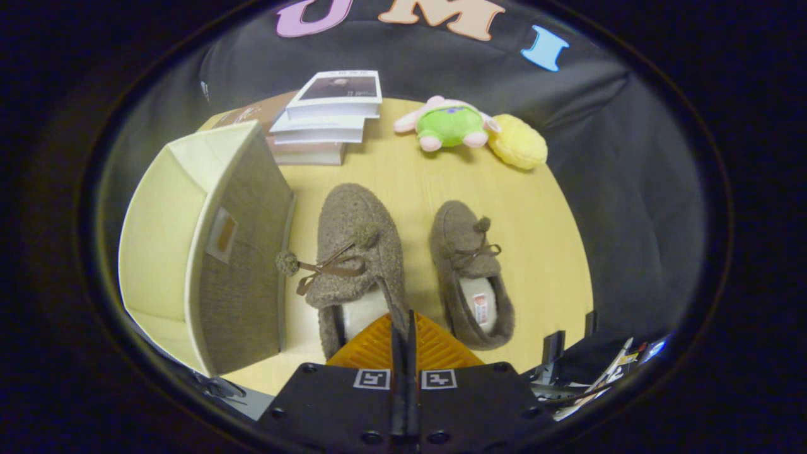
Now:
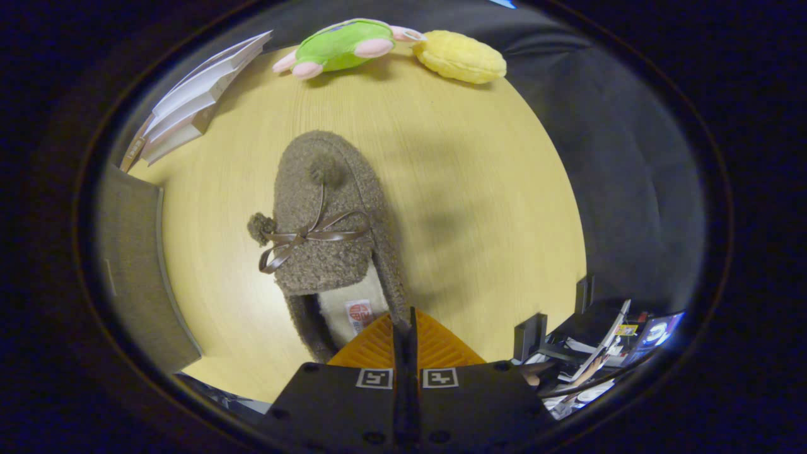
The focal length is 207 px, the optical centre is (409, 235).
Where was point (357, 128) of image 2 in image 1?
[459, 198]
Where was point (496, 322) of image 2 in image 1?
[533, 332]
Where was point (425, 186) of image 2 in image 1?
[498, 241]
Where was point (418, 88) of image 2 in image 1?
[489, 172]
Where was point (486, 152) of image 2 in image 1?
[529, 223]
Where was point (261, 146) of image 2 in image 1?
[395, 193]
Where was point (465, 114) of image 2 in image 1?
[517, 195]
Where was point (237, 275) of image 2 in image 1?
hidden
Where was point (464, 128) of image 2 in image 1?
[517, 206]
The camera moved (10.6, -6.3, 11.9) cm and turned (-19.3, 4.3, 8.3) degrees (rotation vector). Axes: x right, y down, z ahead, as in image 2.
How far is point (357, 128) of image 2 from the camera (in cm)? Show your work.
Same point in image 1: (459, 198)
Lens distortion: too large to triangulate
Depth by eye ≈ 20.6 cm
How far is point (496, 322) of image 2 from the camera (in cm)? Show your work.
Same point in image 1: (533, 332)
Lens distortion: too large to triangulate
Depth by eye ≈ 21.6 cm
